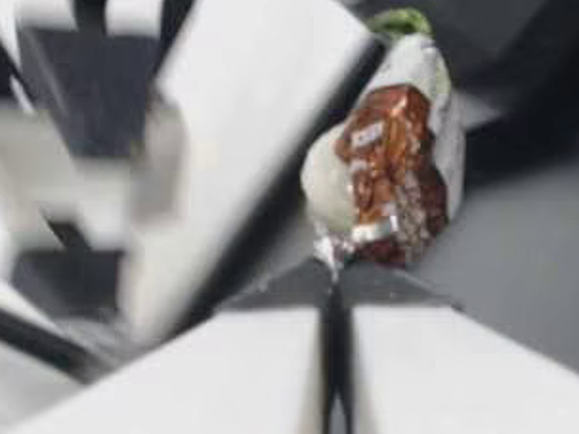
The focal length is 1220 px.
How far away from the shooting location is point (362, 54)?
82.1 cm

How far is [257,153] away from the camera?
3.110 ft

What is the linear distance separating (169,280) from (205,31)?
0.20 meters

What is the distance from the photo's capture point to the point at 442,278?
0.61 meters

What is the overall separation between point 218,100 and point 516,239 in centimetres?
41.0

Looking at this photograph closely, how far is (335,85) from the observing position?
0.84 meters

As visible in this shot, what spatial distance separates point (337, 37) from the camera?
904mm

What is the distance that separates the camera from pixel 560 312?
50.7 centimetres

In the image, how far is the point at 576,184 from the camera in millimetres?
540

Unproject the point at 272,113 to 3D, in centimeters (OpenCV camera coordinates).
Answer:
(-1.3, -8.0, 94.2)

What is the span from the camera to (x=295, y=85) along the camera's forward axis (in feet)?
3.08

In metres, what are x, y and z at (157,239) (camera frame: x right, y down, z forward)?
(-0.102, 0.018, 0.956)

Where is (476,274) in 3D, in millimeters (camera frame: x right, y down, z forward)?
(90, 27, 581)

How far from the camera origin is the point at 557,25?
579 millimetres
